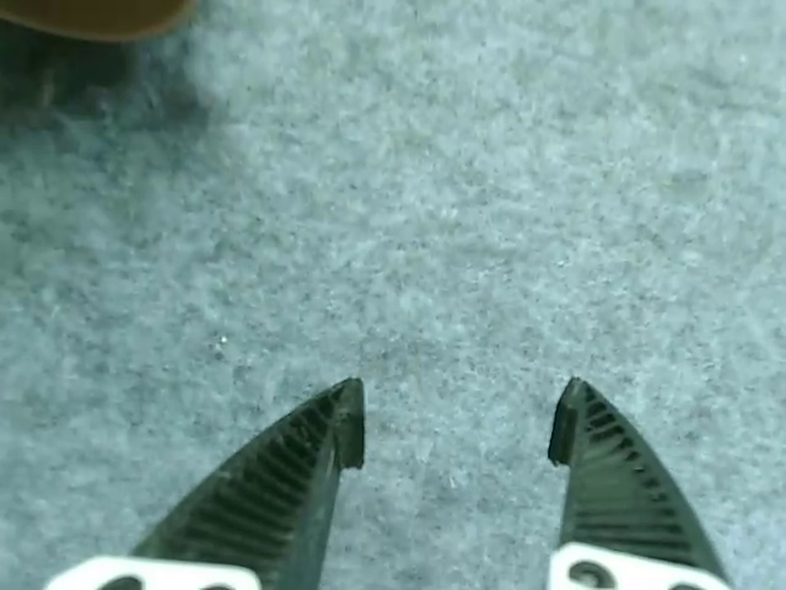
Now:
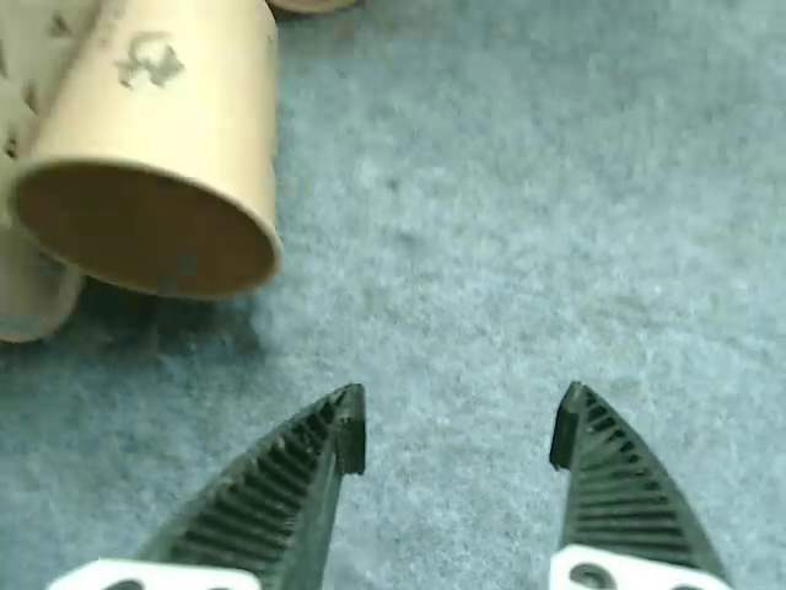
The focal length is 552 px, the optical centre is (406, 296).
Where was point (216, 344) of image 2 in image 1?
[138, 104]
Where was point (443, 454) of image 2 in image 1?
[451, 260]
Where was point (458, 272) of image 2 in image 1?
[479, 18]
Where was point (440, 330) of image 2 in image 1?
[451, 98]
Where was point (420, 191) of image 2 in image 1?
out of view
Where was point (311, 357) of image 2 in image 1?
[272, 126]
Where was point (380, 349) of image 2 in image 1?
[368, 121]
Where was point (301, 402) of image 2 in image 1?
[260, 187]
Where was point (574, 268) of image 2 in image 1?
[637, 22]
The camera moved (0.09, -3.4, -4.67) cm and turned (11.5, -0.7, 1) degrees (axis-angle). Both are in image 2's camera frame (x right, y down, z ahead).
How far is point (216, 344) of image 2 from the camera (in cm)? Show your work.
In image 1: (138, 104)
Lens distortion: small
Corrected for the turn = (138, 104) rotated by (-11.5, 0.7, -1) degrees = (156, 227)
Shift in y = 227 - 344 = -117 px
Pixels from centre = 227 - 296 = -69 px
Depth = (focal length * move down - pixels from centre * move ahead) / shift = (552 * (-3.4) - (-69) * (-4.67)) / (-117) = (-1876.8 - 322.23) / (-117) = -2199.03 / (-117) = 18.8 cm
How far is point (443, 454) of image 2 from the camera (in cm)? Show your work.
In image 1: (451, 260)
Lens distortion: small
Corrected for the turn = (451, 260) rotated by (-11.5, 0.7, -1) degrees = (458, 370)
Shift in y = 370 - 454 = -84 px
Pixels from centre = 370 - 296 = 74 px
Depth = (focal length * move down - pixels from centre * move ahead) / shift = (552 * (-3.4) - 74 * (-4.67)) / (-84) = (-1876.8 - (-345.58)) / (-84) = -1531.22 / (-84) = 18.2 cm
